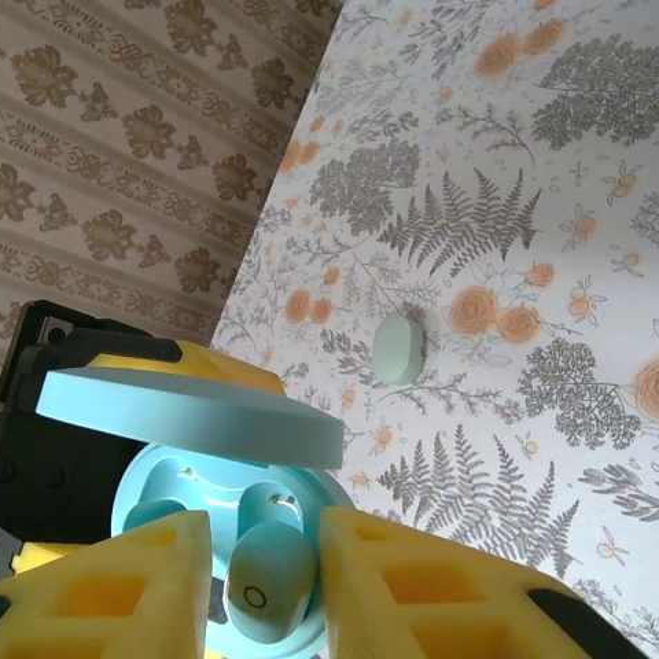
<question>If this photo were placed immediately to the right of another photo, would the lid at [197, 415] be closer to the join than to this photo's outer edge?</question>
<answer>yes</answer>
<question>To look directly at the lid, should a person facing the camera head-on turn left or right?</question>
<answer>right</answer>
